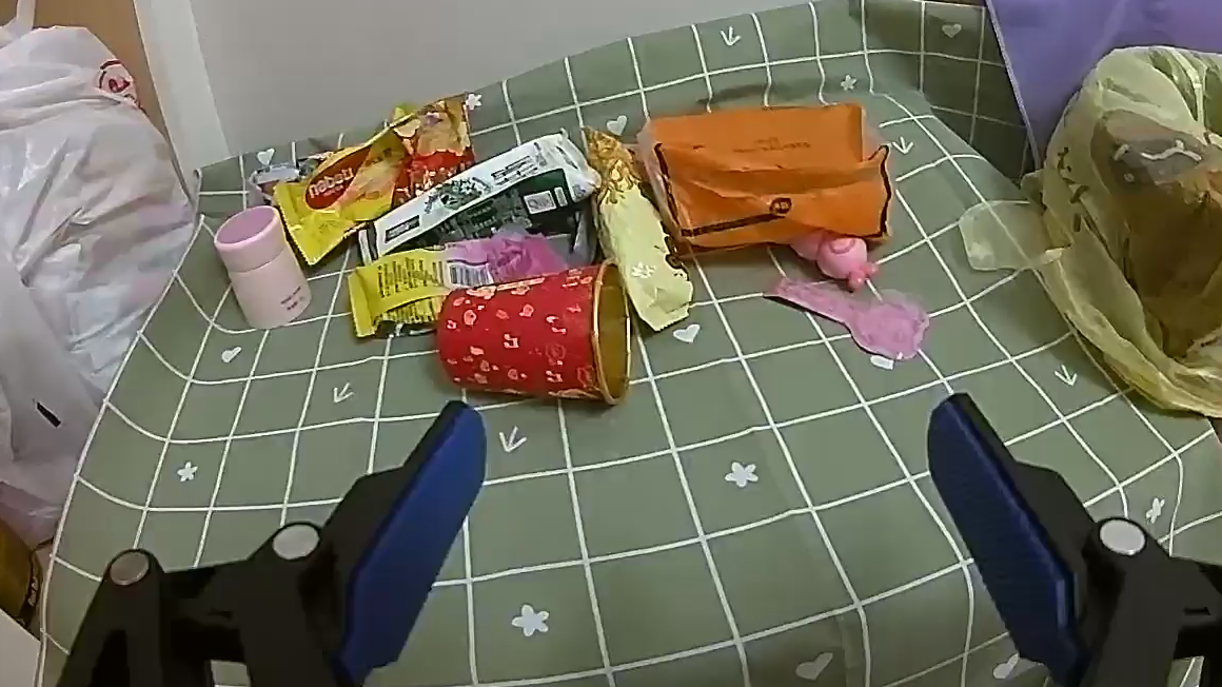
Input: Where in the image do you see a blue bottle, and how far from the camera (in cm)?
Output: I can't answer that: there isn't a blue bottle in the photo.
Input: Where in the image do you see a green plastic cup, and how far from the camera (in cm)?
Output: I'd need a view that shows the green plastic cup, and this one doesn't.
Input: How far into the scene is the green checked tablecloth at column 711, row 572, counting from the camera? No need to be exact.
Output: About 24 centimetres.
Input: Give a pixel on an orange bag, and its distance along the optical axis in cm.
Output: column 774, row 188, 37 centimetres
